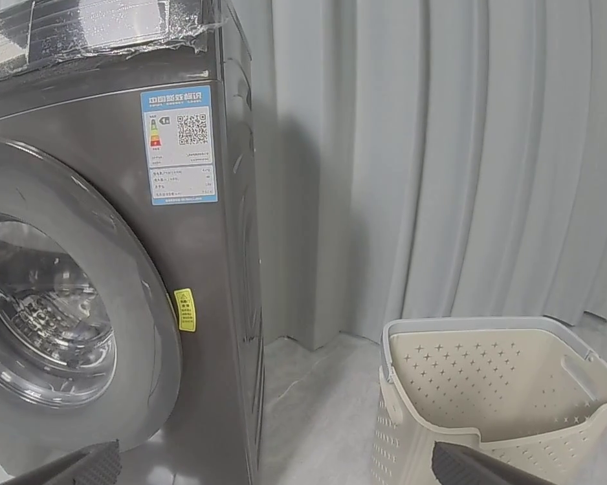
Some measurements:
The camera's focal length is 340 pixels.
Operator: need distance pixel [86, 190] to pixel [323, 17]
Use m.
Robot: 0.720 metres
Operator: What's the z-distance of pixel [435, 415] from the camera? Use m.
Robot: 0.645 metres
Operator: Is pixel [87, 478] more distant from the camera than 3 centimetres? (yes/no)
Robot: Yes
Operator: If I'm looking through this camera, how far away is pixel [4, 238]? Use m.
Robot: 0.355 metres
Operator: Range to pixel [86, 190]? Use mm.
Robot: 304 millimetres
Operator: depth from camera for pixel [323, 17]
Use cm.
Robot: 74.7 centimetres
